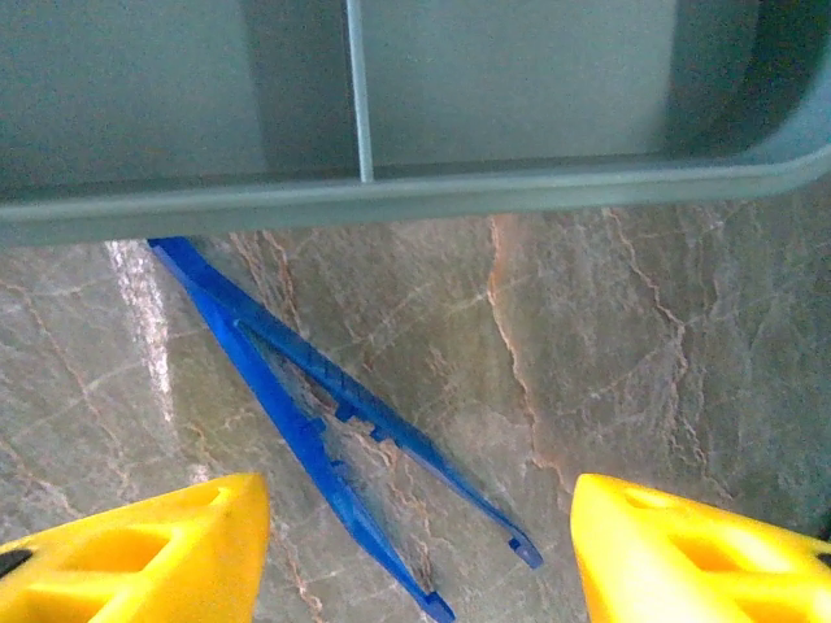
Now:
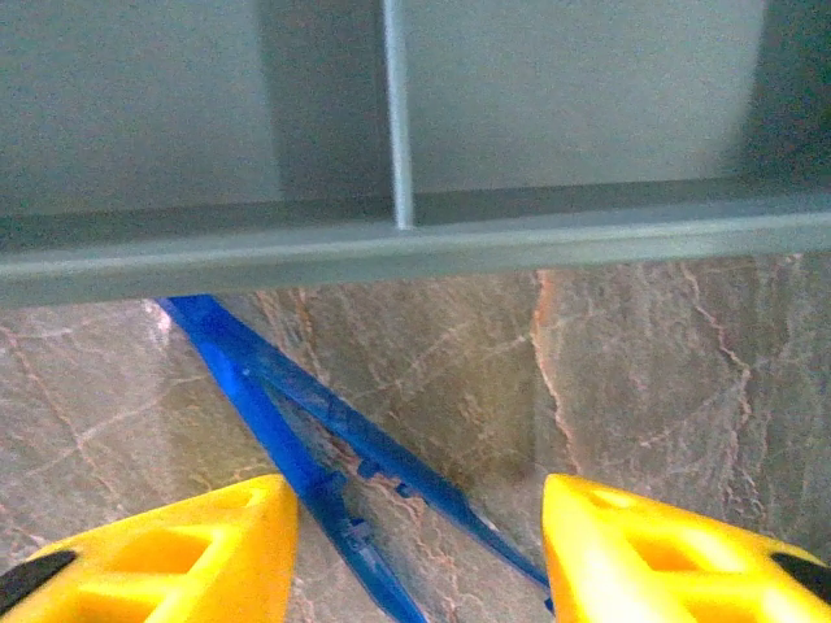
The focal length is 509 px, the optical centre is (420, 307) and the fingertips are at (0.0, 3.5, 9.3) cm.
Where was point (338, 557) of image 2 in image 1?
[320, 502]
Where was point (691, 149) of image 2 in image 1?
[620, 129]
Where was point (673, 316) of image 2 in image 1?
[613, 276]
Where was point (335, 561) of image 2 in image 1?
[318, 506]
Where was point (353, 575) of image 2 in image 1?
[336, 520]
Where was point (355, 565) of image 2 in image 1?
[337, 512]
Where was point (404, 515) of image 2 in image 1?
[379, 462]
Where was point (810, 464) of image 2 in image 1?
[743, 413]
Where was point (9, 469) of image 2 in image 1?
[21, 418]
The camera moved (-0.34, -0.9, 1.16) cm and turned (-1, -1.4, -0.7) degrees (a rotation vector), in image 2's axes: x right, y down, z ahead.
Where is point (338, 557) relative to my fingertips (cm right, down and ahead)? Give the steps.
Same point in image 1: (320, 502)
Lens distortion: small
Without the rotation = (320, 502) rotated by (1, 1.4, 0.7) degrees = (331, 490)
Disparity in y = 490 - 557 = -67 px
Pixels from centre = 490 - 307 = 183 px
Depth = (focal length * move down - pixels from centre * move ahead) / disparity = (509 * (-0.9) - 183 * 1.16) / (-67) = (-458.1 - 212.28) / (-67) = -670.38 / (-67) = 10.0 cm
Right of the camera = (x - centre x) * depth / focal length = (338 - 420) * 10.0 / 509 = -1.6 cm
Down from the camera = (y - centre y) * depth / focal length = (557 - 307) * 10.0 / 509 = 4.9 cm
Offset = (right, down, depth) - fingertips = (-1.6, 4.9, 10.0) - (0.0, 3.5, 9.3) = (-1.6, 1.4, 0.7) cm
Between the fingers? maybe
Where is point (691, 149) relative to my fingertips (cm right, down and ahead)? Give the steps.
Same point in image 1: (620, 129)
Lens distortion: small
Without the rotation = (620, 129) rotated by (1, 1.4, 0.7) degrees = (638, 120)
Disparity in x = 638 - 691 = -53 px
Pixels from centre = 638 - 420 = 218 px
Depth = (focal length * move right - pixels from centre * move ahead) / disparity = (509 * (-0.34) - 218 * 1.16) / (-53) = (-173.06 - 252.88) / (-53) = -425.94 / (-53) = 8.0 cm
Right of the camera = (x - centre x) * depth / focal length = (691 - 420) * 8.0 / 509 = 4.3 cm
Down from the camera = (y - centre y) * depth / focal length = (149 - 307) * 8.0 / 509 = -2.5 cm
Offset = (right, down, depth) - fingertips = (4.3, -2.5, 8.0) - (0.0, 3.5, 9.3) = (4.3, -6.0, -1.3) cm
Between the fingers? no
